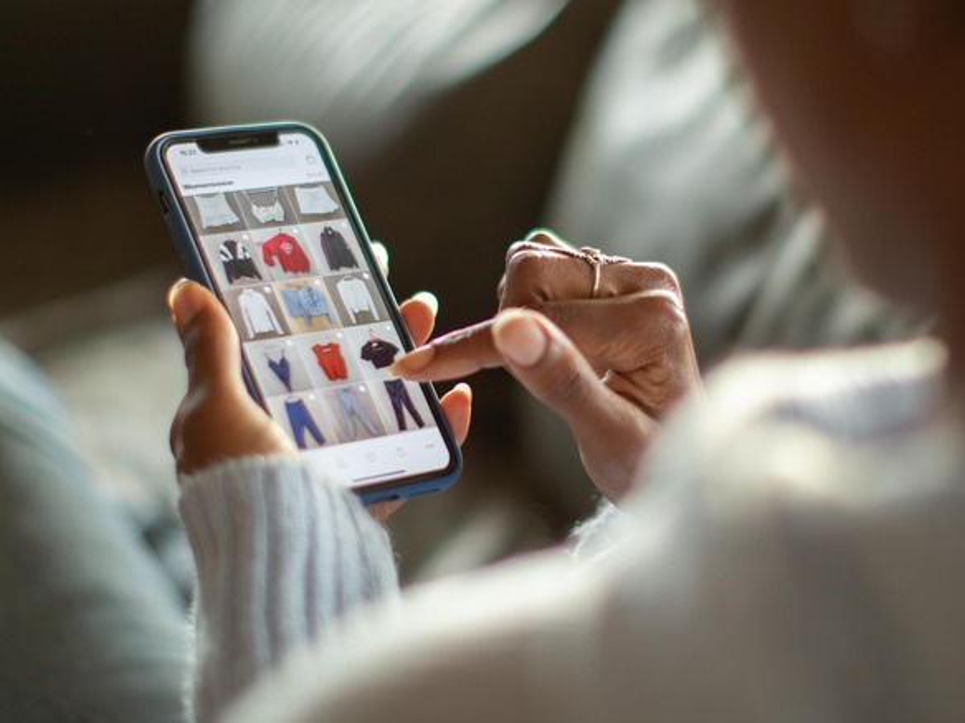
What is the maximum extent of the smartphone?
14.3 cm

